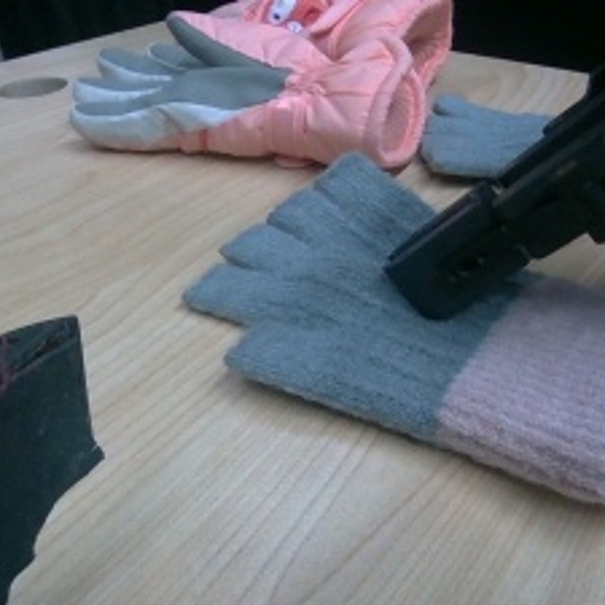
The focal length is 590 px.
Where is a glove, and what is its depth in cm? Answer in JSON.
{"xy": [251, 98], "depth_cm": 29.7}
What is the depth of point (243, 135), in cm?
29.5
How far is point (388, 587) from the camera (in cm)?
13.0
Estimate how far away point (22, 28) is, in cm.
144.8
